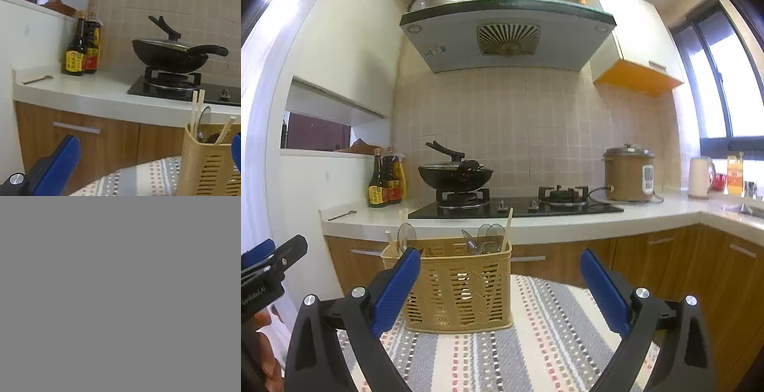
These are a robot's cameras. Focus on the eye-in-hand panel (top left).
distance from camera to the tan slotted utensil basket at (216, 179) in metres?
0.242 m
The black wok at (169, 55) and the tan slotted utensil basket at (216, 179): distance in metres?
0.495 m
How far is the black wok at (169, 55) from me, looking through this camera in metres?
0.663 m
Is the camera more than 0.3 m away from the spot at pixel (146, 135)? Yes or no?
Yes
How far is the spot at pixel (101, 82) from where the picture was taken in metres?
0.746 m
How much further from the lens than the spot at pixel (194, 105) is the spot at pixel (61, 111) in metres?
0.276 m
